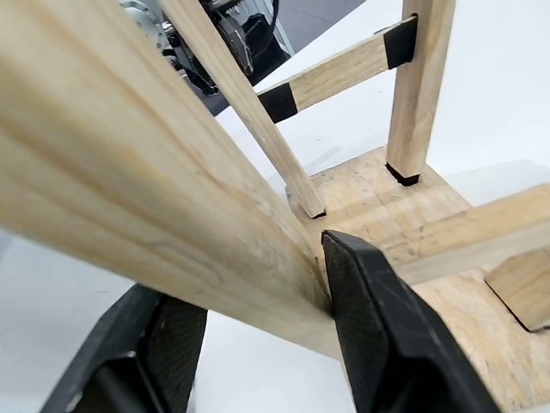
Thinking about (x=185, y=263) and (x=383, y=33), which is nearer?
(x=185, y=263)

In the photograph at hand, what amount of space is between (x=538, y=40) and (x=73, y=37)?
17.00 inches

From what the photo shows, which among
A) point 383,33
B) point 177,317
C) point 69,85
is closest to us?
point 69,85

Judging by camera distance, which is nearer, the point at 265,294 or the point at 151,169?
the point at 151,169

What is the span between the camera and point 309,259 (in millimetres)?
98

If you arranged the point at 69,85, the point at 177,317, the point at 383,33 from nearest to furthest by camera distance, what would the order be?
the point at 69,85, the point at 177,317, the point at 383,33

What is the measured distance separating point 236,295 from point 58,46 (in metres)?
0.055

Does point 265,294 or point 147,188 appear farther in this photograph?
point 265,294

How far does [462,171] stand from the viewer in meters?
0.239

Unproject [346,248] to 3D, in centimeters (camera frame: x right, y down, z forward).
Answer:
(2.0, 0.7, 7.0)

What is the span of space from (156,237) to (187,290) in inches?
0.62

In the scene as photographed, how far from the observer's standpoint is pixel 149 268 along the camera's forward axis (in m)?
0.054

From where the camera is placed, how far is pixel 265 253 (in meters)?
0.066

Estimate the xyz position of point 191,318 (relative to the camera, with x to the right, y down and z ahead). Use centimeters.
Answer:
(-2.1, 2.5, 6.9)

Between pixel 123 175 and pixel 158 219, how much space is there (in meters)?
0.010

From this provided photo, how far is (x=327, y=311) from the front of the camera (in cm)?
8.9

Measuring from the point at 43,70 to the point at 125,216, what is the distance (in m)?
0.023

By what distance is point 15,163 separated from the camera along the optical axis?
3.5 cm

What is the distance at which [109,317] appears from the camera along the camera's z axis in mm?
60

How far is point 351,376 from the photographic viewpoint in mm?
69

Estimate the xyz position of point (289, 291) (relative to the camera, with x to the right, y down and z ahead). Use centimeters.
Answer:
(0.5, 1.9, 7.2)

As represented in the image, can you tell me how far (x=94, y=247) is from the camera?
0.047m
